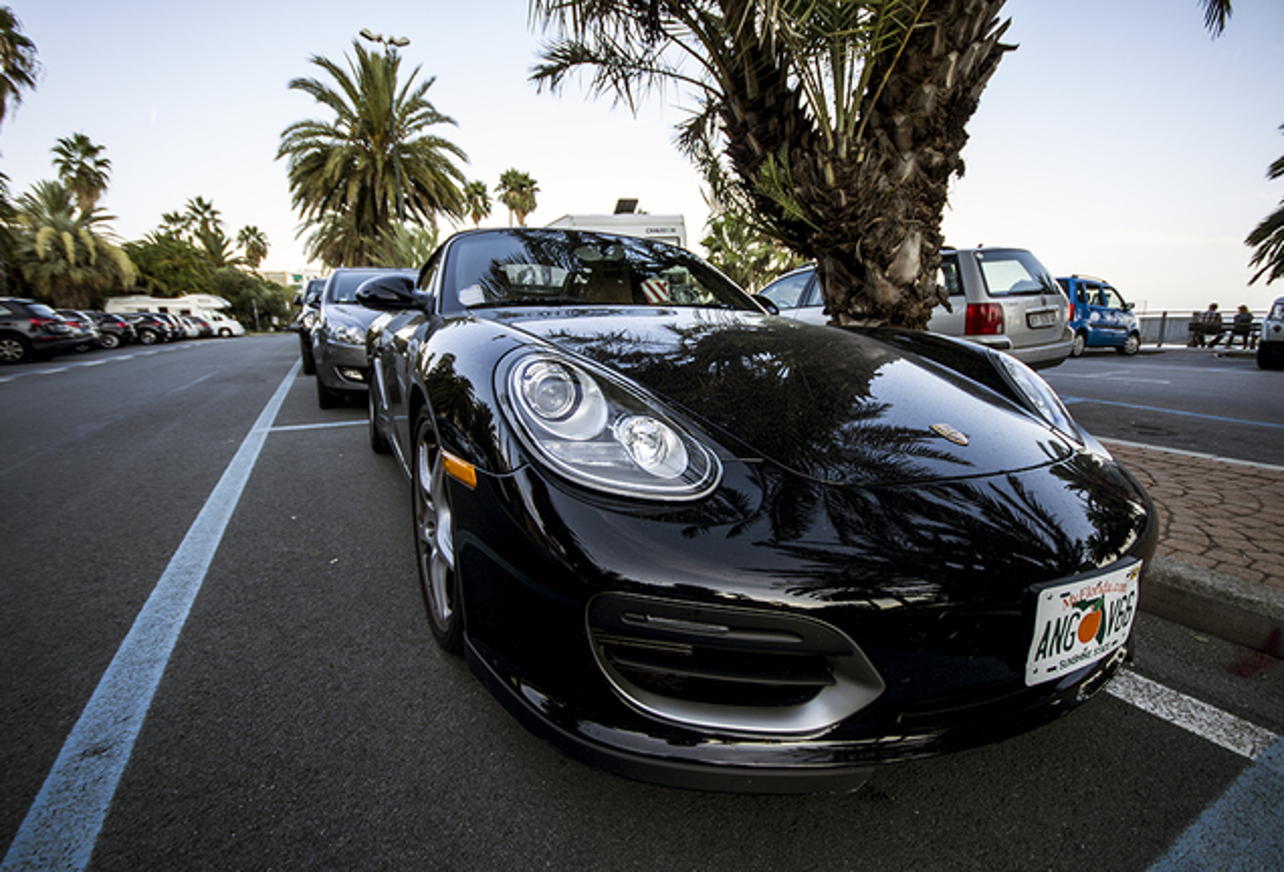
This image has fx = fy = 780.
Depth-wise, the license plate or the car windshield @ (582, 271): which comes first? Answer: the license plate
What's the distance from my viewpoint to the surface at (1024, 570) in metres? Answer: about 1.47 m
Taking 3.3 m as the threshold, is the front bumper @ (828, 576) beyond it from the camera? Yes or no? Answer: no
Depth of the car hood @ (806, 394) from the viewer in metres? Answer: about 1.97 m
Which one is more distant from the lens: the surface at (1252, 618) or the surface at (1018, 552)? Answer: the surface at (1252, 618)
